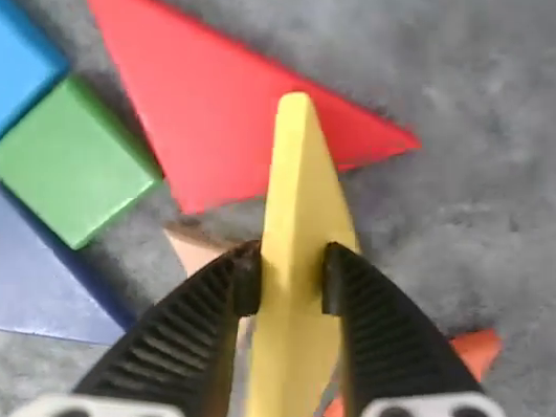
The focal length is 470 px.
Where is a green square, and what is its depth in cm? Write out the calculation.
Pixel: (68, 159)
Edge pixels: (27, 114), (119, 213)
Apparent span = sqrt((119 - 27)^2 + (213 - 114)^2) = 135 px
True span: about 3.4 cm
Depth = focal length * true span / apparent span = 470 * 3.4 / 135 = 11.8 cm
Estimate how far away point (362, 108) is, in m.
0.12
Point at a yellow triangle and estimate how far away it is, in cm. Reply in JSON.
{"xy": [296, 338], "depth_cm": 11.9}
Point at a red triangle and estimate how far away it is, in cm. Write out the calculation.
Pixel: (205, 94)
Edge pixels: (173, 194), (249, 51)
Apparent span = sqrt((249 - 173)^2 + (194 - 51)^2) = 162 px
True span: about 4.2 cm
Depth = focal length * true span / apparent span = 470 * 4.2 / 162 = 12.2 cm
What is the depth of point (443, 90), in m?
0.12
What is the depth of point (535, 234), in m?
0.14
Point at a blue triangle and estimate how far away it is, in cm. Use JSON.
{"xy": [45, 293], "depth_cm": 13.9}
